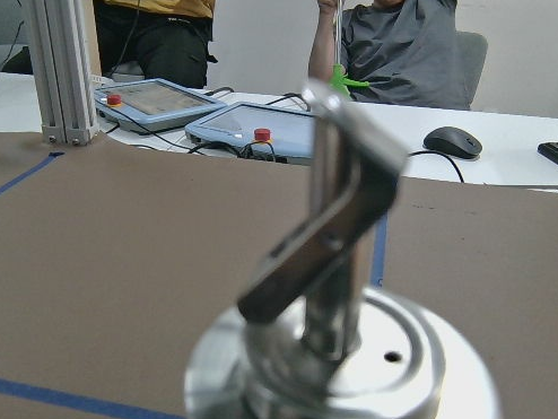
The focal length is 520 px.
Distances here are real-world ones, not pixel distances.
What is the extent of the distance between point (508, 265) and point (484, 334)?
0.11 metres

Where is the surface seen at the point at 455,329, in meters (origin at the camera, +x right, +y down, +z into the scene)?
(0.128, 0.087, 0.379)

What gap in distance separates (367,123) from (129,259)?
350mm

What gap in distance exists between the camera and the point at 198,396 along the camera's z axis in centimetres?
15.5

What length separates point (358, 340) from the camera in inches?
6.19

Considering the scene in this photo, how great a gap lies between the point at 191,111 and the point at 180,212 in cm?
59.2

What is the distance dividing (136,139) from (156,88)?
0.880 ft

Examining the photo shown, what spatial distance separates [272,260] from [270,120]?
91.2cm

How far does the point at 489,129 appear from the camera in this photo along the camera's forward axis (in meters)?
1.12

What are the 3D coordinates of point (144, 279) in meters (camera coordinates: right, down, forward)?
(-0.109, 0.057, 0.417)

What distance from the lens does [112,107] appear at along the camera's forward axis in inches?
41.74

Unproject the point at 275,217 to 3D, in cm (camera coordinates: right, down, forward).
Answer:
(-0.4, 0.8, 52.2)

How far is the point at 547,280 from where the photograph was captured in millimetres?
441

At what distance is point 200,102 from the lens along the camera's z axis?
1138 millimetres

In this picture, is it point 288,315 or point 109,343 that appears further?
point 109,343

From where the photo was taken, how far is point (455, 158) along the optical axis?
3.158 ft

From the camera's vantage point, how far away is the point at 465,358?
16.3 cm

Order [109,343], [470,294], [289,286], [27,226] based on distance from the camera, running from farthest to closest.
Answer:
[27,226], [470,294], [109,343], [289,286]

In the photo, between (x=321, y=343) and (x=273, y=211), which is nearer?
(x=321, y=343)

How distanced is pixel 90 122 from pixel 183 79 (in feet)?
2.74

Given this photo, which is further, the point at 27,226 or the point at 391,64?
the point at 391,64

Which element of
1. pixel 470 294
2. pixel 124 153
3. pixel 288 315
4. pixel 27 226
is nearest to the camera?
pixel 288 315

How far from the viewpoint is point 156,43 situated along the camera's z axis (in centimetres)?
154.5
